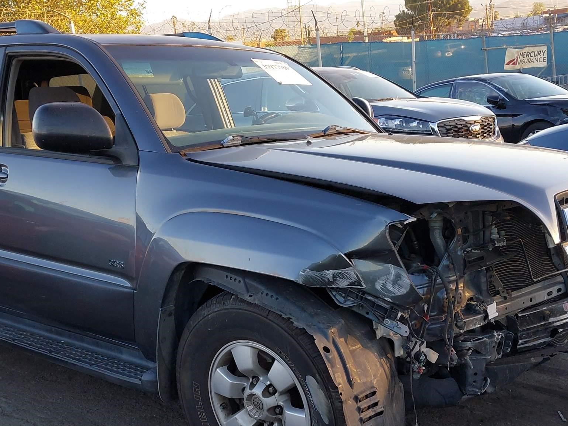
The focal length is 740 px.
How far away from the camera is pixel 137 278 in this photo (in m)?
3.18

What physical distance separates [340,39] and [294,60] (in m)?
36.9

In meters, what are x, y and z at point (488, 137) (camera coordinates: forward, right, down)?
(9.32, 2.51, -0.92)

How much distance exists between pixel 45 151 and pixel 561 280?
248 centimetres

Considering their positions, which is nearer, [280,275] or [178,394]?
[280,275]

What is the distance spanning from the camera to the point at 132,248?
3187 mm

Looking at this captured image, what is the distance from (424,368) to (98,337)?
165cm

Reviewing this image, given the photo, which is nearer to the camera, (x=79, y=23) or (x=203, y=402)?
(x=203, y=402)

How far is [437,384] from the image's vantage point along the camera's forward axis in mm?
2858

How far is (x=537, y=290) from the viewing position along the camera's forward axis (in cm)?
310

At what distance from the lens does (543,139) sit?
6966mm

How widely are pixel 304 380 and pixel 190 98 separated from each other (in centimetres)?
167

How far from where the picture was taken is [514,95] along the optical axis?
479 inches

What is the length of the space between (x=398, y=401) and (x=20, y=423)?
218cm

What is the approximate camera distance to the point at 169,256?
9.93ft

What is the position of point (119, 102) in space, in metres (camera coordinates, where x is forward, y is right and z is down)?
(3.45, -0.76, -0.51)

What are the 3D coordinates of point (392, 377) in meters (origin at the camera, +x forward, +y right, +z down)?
(2.72, 0.40, 0.60)

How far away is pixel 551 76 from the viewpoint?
24.5 metres

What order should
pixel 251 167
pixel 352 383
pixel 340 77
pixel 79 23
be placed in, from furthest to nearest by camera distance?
pixel 79 23 → pixel 340 77 → pixel 251 167 → pixel 352 383

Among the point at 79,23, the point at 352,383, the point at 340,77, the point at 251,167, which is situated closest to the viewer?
the point at 352,383

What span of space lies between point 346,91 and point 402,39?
68.6 ft

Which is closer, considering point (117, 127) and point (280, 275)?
point (280, 275)

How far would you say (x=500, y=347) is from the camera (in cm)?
288
